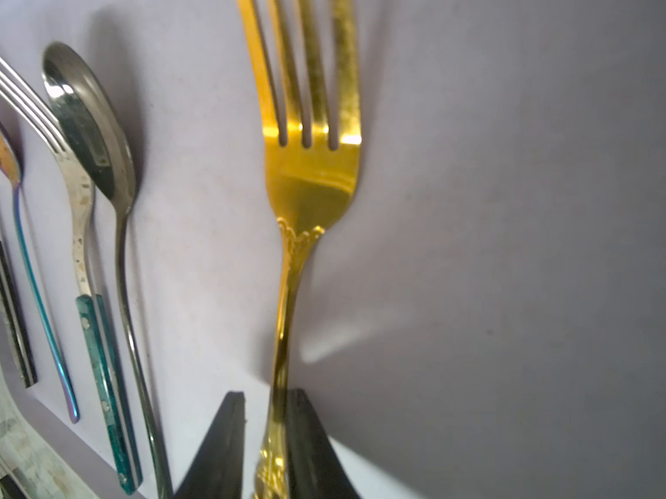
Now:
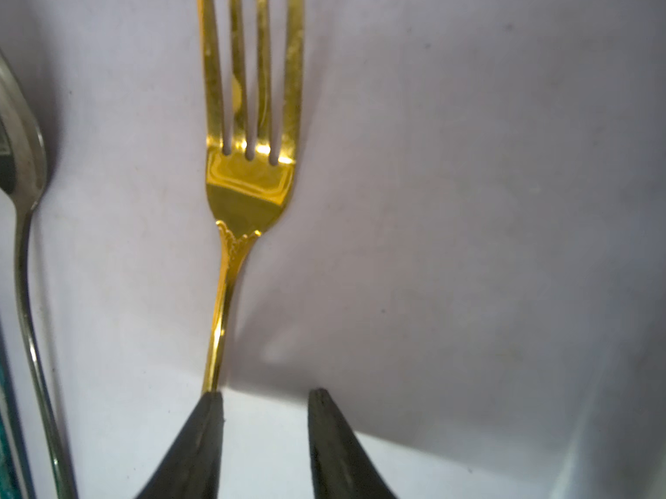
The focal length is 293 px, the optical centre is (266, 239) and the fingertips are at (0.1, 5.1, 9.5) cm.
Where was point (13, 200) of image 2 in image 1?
[113, 205]
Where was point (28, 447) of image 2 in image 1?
[132, 419]
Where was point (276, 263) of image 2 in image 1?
[342, 264]
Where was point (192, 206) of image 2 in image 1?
[255, 204]
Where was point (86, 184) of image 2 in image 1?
[167, 188]
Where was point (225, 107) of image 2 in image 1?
[280, 97]
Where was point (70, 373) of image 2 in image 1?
[160, 360]
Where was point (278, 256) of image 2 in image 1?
[345, 254]
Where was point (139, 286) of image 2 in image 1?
[210, 284]
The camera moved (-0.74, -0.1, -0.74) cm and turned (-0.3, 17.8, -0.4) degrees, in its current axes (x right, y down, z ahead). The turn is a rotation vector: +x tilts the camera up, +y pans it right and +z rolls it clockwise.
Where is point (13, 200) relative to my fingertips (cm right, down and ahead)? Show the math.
In image 1: (113, 205)
Lens distortion: small
Without the rotation = (113, 205) rotated by (0.3, -17.8, 0.4) degrees = (-31, 193)
Disparity in x = -31 - 13 = -44 px
Pixels from centre = -31 - 266 = -297 px
Depth = (focal length * move right - pixels from centre * move ahead) / disparity = (293 * (-0.74) - (-297) * (-0.74)) / (-44) = (-216.82 - 219.78) / (-44) = -436.6 / (-44) = 9.9 cm
Right of the camera = (x - centre x) * depth / focal length = (13 - 266) * 9.9 / 293 = -8.5 cm
Down from the camera = (y - centre y) * depth / focal length = (200 - 239) * 9.9 / 293 = -1.3 cm
From the fingertips = (right, down, depth) - fingertips = (-8.5, -1.3, 9.9) - (0.1, 5.1, 9.5) = (-8.6, -6.4, 0.4) cm
Between the fingers? no
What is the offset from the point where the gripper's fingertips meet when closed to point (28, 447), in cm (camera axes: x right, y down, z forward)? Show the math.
In image 1: (132, 419)
Lens distortion: small
Without the rotation = (132, 419) rotated by (0.3, -17.8, 0.4) degrees = (-2, 457)
Disparity in x = -2 - 28 = -30 px
Pixels from centre = -2 - 266 = -268 px
Depth = (focal length * move right - pixels from centre * move ahead) / disparity = (293 * (-0.74) - (-268) * (-0.74)) / (-30) = (-216.82 - 198.32) / (-30) = -415.14 / (-30) = 13.8 cm
Right of the camera: about -11.3 cm
Down from the camera: about 9.2 cm
From the fingertips = (right, down, depth) - fingertips = (-11.3, 9.2, 13.8) - (0.1, 5.1, 9.5) = (-11.4, 4.1, 4.3) cm
Between the fingers? no
